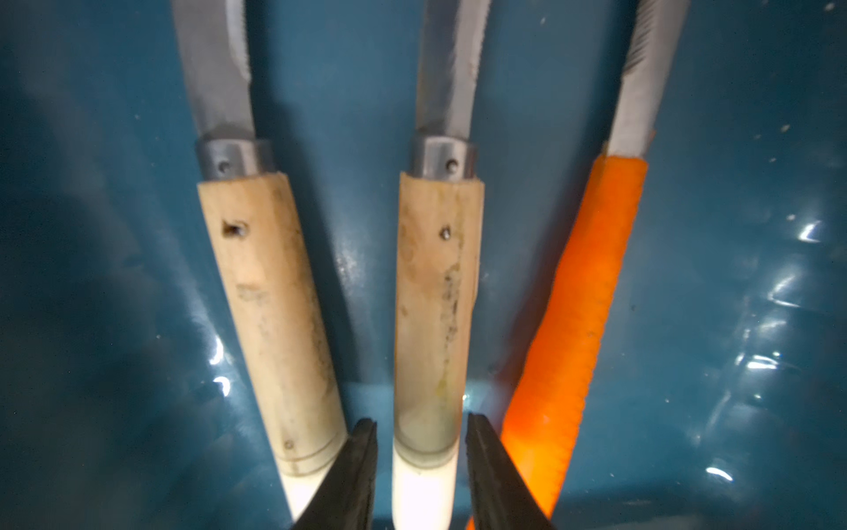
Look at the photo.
Hit the wooden handle near <248, 206> sideways toward the farthest side edge of the frame. Which way is that, left or right? Format: JSON
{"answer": "right"}
If something were placed exactly halfway between the wooden handle near <248, 206> and the orange handle near <542, 420>, would it appear to the right of the wooden handle near <248, 206>? Format: JSON
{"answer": "yes"}
From the camera's view, which side of the gripper, left or right, is the same side the orange handle near <542, 420> is on? Format: JSON
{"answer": "right"}
